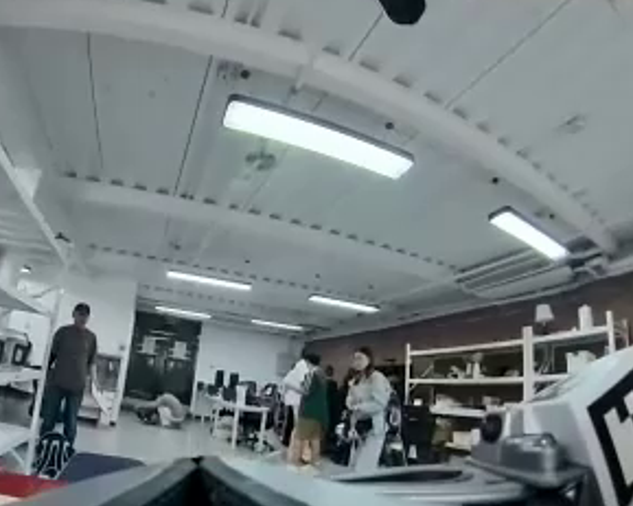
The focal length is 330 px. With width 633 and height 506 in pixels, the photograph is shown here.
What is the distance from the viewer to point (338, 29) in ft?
5.481

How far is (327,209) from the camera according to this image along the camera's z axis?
3376mm

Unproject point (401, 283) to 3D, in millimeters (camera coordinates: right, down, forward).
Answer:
(1281, 440, 5193)

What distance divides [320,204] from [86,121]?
86.45 inches

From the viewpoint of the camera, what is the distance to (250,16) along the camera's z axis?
1546 mm

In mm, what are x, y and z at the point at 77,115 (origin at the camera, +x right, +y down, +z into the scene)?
(-1642, -1101, 1933)

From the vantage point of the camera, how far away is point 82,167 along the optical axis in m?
2.502

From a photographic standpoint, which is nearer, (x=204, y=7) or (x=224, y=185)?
(x=204, y=7)

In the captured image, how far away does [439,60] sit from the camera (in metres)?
1.847

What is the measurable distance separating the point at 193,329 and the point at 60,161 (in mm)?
3810

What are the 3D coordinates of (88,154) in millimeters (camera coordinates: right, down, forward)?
(-1863, -929, 2346)

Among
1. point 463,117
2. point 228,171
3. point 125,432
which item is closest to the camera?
point 463,117

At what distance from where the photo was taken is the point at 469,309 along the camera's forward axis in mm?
4842

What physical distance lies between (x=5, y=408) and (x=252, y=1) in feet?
17.521

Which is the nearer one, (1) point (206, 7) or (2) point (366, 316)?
(1) point (206, 7)

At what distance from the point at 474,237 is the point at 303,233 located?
1.904 meters

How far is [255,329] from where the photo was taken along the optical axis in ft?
17.831

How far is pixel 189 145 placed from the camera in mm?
2425

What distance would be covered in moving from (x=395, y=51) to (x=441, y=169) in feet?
3.910

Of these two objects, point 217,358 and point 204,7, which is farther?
point 217,358

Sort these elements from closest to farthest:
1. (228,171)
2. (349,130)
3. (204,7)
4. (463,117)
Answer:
(204,7)
(349,130)
(463,117)
(228,171)

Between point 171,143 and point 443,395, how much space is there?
15.309ft

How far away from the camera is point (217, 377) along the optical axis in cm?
492.5
